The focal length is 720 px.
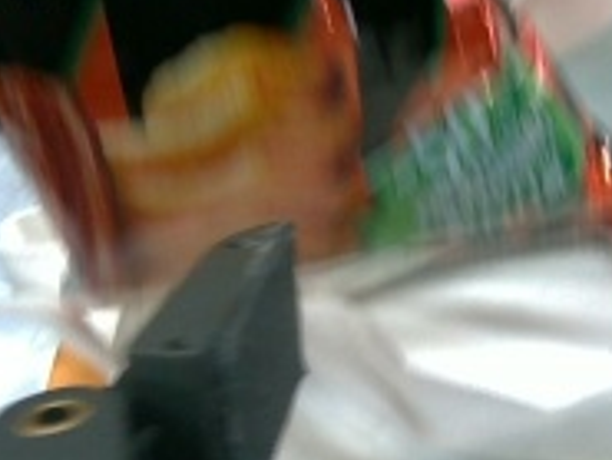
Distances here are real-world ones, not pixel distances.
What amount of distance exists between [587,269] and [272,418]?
0.722 ft

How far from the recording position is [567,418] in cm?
16.6

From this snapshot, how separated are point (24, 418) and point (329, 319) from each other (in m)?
0.18

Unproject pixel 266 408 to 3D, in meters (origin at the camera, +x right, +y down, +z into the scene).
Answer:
(-0.004, 0.020, 0.084)

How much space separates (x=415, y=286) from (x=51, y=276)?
131 mm

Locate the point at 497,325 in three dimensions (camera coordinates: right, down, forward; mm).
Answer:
(72, 36, 263)

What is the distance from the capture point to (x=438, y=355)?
259 mm

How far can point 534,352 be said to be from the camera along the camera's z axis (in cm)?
24.6

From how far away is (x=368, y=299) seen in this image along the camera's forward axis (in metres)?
0.29

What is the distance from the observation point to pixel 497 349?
0.25m

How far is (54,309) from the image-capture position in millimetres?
239

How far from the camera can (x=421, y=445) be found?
19.5 centimetres

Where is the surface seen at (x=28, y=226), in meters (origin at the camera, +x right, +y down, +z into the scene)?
(-0.092, -0.001, 0.269)

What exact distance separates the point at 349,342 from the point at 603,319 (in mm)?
95

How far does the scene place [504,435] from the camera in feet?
0.58

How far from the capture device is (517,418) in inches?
6.94
